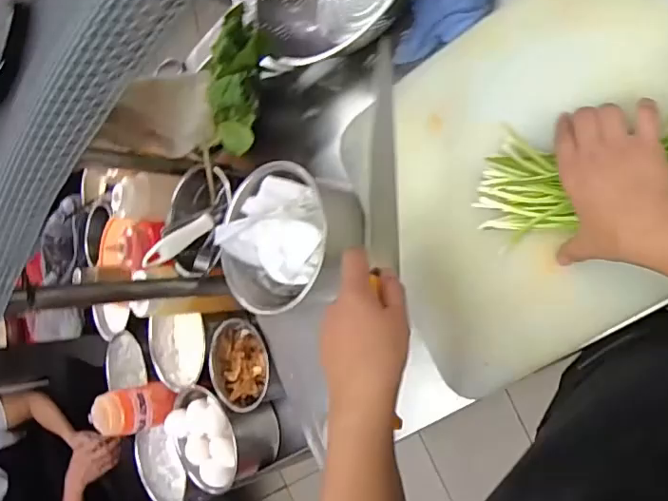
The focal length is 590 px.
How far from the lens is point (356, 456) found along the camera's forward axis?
41.7cm

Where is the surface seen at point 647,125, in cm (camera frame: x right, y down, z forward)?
(23.0, -10.4, 39.6)

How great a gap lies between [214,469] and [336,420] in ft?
1.411

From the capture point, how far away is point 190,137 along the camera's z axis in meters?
0.741

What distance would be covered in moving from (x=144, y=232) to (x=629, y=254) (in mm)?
613

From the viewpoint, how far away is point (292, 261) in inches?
26.04

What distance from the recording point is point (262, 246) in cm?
67.3

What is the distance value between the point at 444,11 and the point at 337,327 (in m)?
0.355

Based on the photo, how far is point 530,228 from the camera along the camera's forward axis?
1.640ft

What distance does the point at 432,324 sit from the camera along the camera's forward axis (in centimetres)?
58.2

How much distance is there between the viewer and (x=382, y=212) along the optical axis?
54.8 centimetres

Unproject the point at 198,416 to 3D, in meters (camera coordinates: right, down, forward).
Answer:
(-0.208, 0.225, 0.819)

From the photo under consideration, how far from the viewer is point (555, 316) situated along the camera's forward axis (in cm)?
49.2

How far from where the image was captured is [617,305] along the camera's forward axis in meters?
0.466

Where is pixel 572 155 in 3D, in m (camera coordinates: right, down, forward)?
(0.182, -0.079, 0.431)
